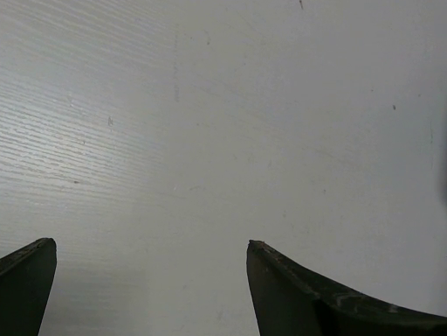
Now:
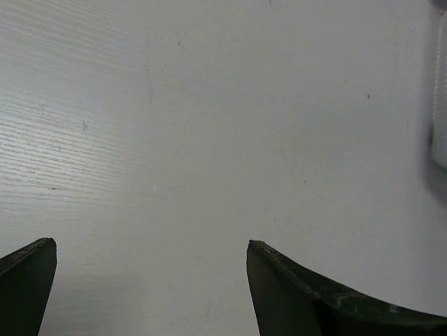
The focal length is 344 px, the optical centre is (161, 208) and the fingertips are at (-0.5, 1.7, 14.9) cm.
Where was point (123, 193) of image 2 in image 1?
[144, 190]
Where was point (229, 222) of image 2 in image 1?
[245, 226]
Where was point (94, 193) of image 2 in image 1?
[115, 189]
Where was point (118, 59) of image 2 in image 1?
[147, 55]
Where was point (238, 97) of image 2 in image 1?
[264, 101]
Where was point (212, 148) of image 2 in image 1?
[234, 150]
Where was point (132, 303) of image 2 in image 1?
[144, 301]
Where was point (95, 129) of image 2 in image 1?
[120, 124]
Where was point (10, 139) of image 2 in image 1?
[36, 130]
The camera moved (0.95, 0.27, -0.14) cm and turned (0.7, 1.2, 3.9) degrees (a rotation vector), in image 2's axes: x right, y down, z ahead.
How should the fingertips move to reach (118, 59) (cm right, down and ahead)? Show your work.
Match in image 1: (147, 55)
Lens distortion: small
With the camera's turn undone = (147, 55) rotated by (-0.7, -1.2, -3.9) degrees = (130, 61)
Disparity in x = 130 - 118 = 12 px
Pixels from centre = 130 - 161 = -31 px
Depth = (focal length * move right - pixels from centre * move ahead) / disparity = (344 * 0.95 - (-31) * (-0.14)) / 12 = (326.8 - 4.34) / 12 = 322.46 / 12 = 26.9 cm
Right of the camera ≈ -3.4 cm
Down from the camera ≈ -11.8 cm
From the fingertips = (right, down, depth) - fingertips = (-3.4, -11.8, 26.9) - (-0.5, 1.7, 14.9) = (-2.9, -13.5, 12.0) cm
Would closing now pinch that exact spot? no
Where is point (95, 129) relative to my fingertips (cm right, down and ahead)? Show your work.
Match in image 1: (120, 124)
Lens distortion: small
With the camera's turn undone = (120, 124) rotated by (-0.7, -1.2, -3.9) degrees = (107, 131)
Disparity in x = 107 - 95 = 12 px
Pixels from centre = 107 - 161 = -54 px
Depth = (focal length * move right - pixels from centre * move ahead) / disparity = (344 * 0.95 - (-54) * (-0.14)) / 12 = (326.8 - 7.56) / 12 = 319.24 / 12 = 26.6 cm
Right of the camera = (x - centre x) * depth / focal length = (95 - 161) * 26.6 / 344 = -5.1 cm
Down from the camera = (y - centre y) * depth / focal length = (129 - 208) * 26.6 / 344 = -6.1 cm
From the fingertips = (right, down, depth) - fingertips = (-5.1, -6.1, 26.6) - (-0.5, 1.7, 14.9) = (-4.6, -7.8, 11.7) cm
Would closing now pinch that exact spot? no
